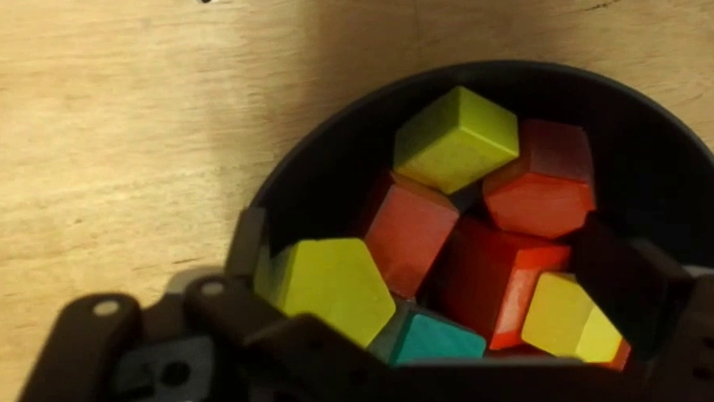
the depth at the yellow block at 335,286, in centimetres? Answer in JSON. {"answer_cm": 18.2}
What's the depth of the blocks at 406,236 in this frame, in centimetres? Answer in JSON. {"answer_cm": 20.1}
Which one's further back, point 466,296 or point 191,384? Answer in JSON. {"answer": "point 466,296"}
